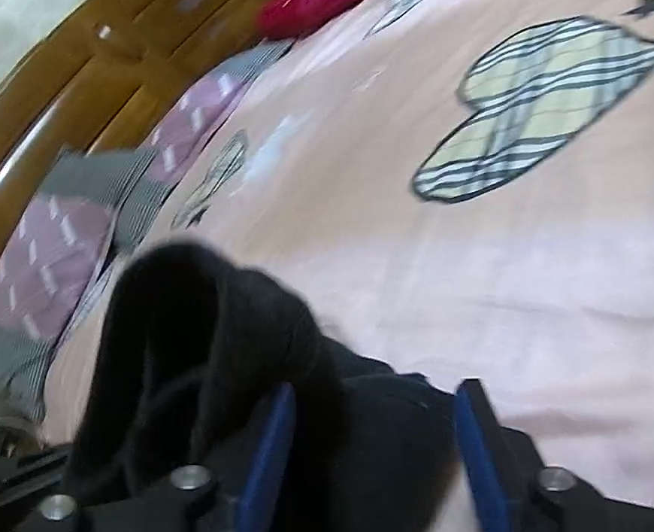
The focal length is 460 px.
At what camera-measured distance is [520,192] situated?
230mm

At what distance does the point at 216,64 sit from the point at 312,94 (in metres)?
0.856

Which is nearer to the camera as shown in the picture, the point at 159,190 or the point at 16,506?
the point at 16,506

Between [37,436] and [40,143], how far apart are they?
0.729 meters

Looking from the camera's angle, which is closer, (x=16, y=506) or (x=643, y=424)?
(x=643, y=424)

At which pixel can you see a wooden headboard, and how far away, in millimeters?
(90, 76), 1111 millimeters

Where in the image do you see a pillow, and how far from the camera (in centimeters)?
(74,226), 87.8 centimeters

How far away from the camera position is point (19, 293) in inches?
33.23

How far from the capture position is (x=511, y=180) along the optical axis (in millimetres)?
241

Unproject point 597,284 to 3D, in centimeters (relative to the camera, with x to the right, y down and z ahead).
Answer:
(10.7, 0.7, 16.2)

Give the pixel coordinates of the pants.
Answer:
[196, 347]

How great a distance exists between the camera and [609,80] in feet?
0.750

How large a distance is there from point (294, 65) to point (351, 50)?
21.4 cm

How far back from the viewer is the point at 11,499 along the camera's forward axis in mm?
146

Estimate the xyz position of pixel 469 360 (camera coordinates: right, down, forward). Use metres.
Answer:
(0.060, 0.040, 0.187)

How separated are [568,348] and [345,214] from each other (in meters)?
0.225

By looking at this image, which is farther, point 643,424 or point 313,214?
point 313,214

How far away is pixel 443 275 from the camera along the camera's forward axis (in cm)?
23.3

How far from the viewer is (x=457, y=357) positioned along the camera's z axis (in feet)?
0.632

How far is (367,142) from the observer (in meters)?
0.410
